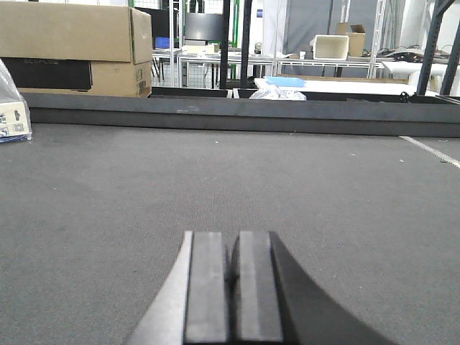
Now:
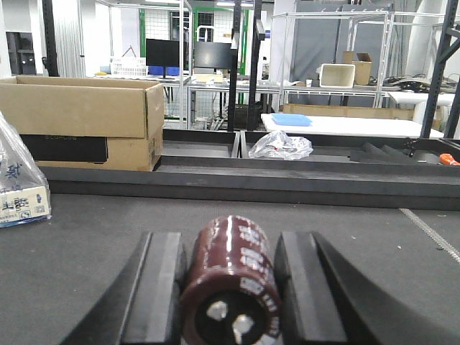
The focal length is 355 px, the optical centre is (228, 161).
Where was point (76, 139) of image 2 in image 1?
[57, 64]
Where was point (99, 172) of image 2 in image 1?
[83, 98]
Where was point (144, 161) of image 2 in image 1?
[132, 89]
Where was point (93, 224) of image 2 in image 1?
[76, 144]
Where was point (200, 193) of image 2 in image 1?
[191, 122]
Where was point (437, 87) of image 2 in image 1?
[433, 39]
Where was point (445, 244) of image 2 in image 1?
[449, 158]
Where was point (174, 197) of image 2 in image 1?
[164, 126]
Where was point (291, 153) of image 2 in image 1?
hidden
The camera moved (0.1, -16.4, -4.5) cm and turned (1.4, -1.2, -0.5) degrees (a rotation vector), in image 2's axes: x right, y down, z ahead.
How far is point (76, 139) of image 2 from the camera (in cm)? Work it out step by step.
In image 1: (57, 64)
Lens distortion: small
With the camera's turn undone = (57, 64) rotated by (-1.4, 1.2, 0.5) degrees = (68, 73)
Parallax in y = 73 - 139 = -66 px
Pixels from centre = 73 - 161 = -88 px
Depth = (focal length · move down - pixels from centre · move ahead) / parallax = (355 · (-16.4) - (-88) · (-4.5)) / (-66) = (-5822 - 396) / (-66) = -6218 / (-66) = 94.2 cm
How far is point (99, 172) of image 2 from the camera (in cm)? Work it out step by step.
In image 1: (83, 98)
Lens distortion: small
With the camera's turn undone = (83, 98) rotated by (-1.4, 1.2, 0.5) degrees = (93, 106)
Parallax in y = 106 - 172 = -66 px
Pixels from centre = 106 - 161 = -55 px
Depth = (focal length · move down - pixels from centre · move ahead) / parallax = (355 · (-16.4) - (-55) · (-4.5)) / (-66) = (-5822 - 247.5) / (-66) = -6069.5 / (-66) = 92.0 cm
